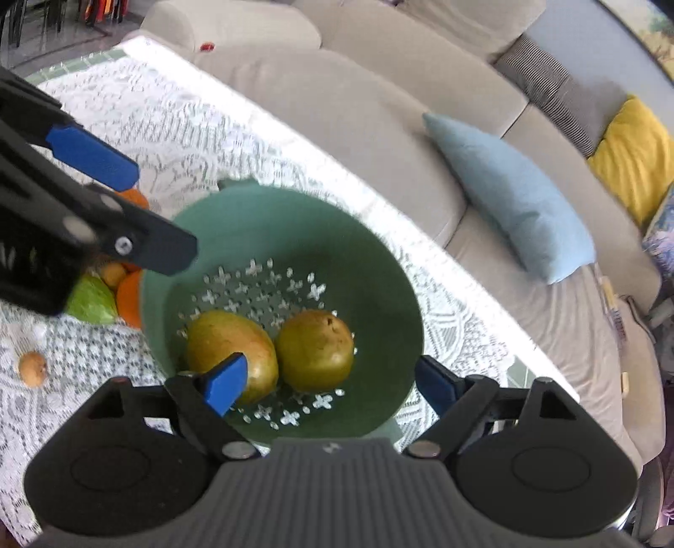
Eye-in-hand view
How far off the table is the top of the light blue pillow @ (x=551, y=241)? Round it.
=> 13 centimeters
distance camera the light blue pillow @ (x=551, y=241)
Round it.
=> 47 centimeters
